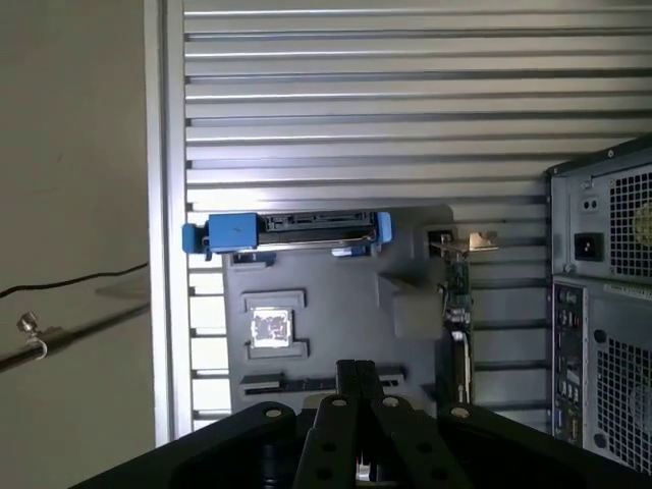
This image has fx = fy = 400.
Q: Is the surface at (28, 171) at a shallower depth than the ram located at (267, 388)?
A: no
Q: Give the depth of the surface at (288, 140) relative to the camera. Round it.
A: approx. 38 cm
Q: distance the surface at (307, 333) and the ram located at (267, 388)
Round it.
A: approx. 6 cm
